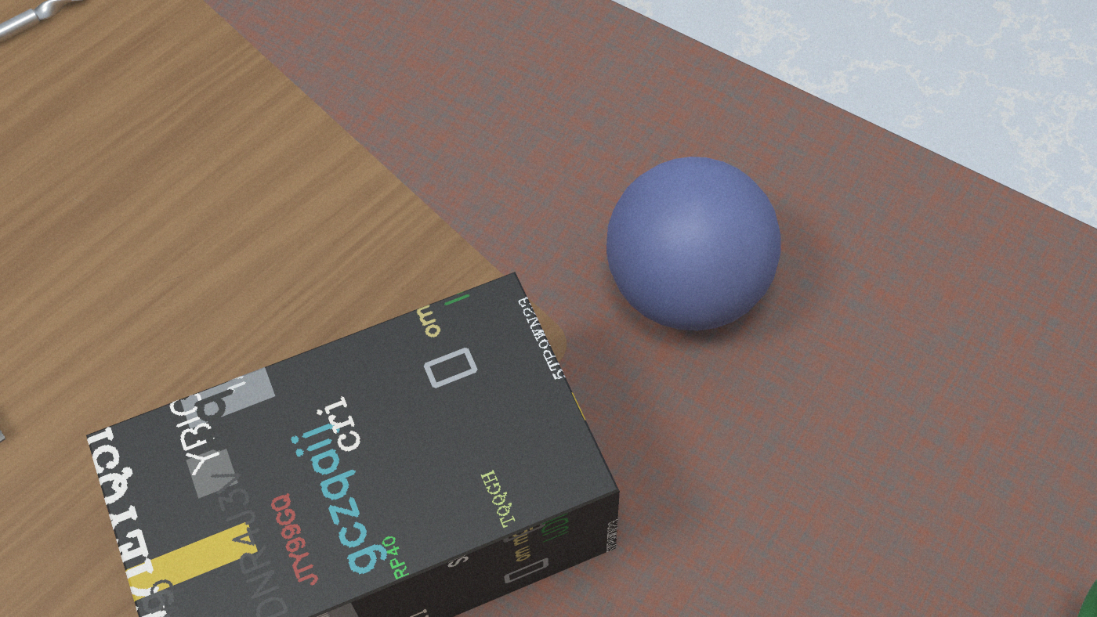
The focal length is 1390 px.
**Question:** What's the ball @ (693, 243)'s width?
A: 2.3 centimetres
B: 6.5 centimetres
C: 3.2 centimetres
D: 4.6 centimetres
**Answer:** B

